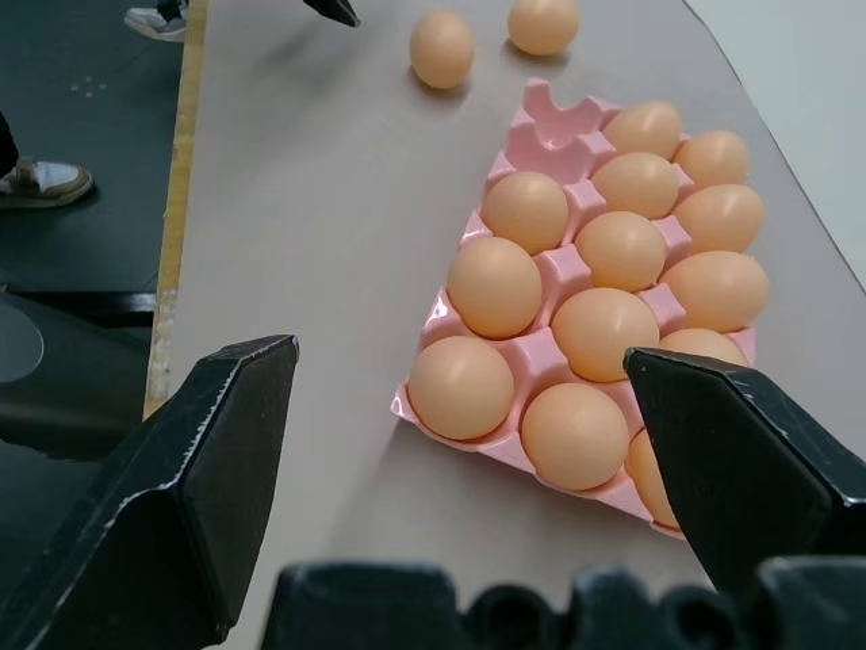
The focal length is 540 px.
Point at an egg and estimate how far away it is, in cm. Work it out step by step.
Position in the image: (462, 379)
Endpoints: (411, 369), (509, 406)
Apparent size = √((509 - 411)² + (406 - 369)²) = 105 px
Actual size ≈ 3.8 cm
Distance = focal length · actual size / apparent size = 540 · 3.8 / 105 = 19.5 cm
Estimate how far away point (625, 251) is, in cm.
22.9
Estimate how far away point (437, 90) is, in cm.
33.7
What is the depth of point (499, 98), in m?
0.345
